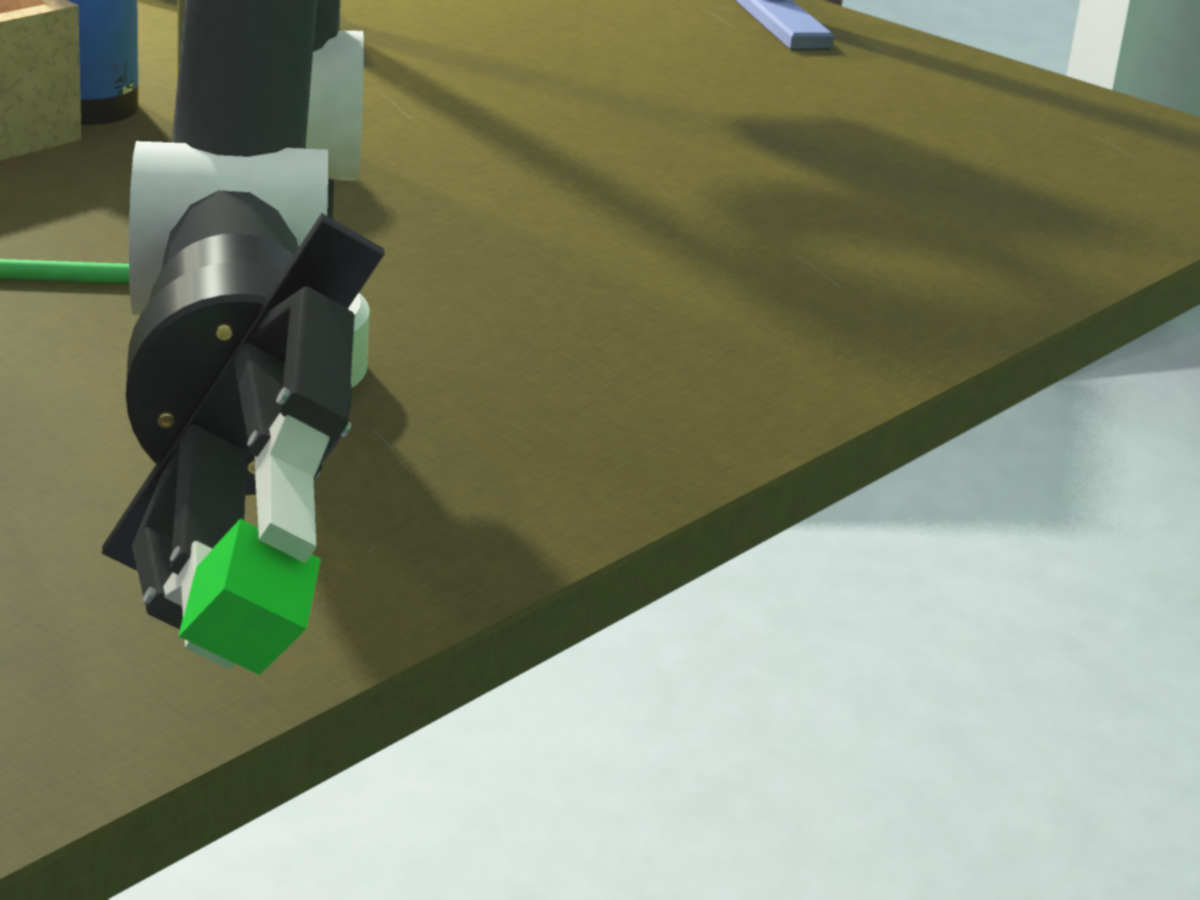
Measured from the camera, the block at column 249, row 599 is 0.58 m away.
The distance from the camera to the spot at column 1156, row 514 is 2.79 m.
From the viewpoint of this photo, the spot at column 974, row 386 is 1.08 m away.
